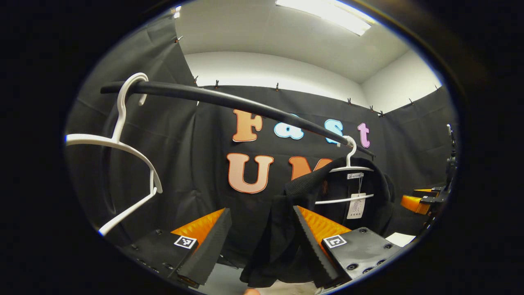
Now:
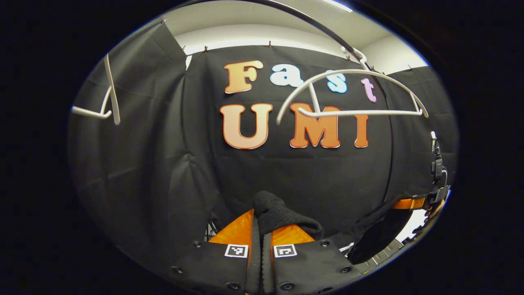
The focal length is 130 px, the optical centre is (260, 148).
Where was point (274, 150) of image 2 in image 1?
[271, 195]
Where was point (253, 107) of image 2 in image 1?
[256, 158]
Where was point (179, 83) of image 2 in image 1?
[190, 121]
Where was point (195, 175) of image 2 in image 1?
[199, 208]
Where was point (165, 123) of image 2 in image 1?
[176, 161]
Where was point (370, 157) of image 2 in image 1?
hidden
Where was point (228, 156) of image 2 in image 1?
[231, 197]
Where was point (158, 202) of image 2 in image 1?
[167, 229]
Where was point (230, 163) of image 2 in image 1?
[232, 202]
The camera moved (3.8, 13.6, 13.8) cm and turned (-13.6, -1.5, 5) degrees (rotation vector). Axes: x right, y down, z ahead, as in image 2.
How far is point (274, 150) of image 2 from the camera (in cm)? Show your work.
Same point in image 1: (271, 195)
Lens distortion: too large to triangulate
Depth ≈ 75.8 cm
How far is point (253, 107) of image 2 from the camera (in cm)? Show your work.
Same point in image 1: (256, 158)
Lens distortion: too large to triangulate
Depth ≈ 75.2 cm
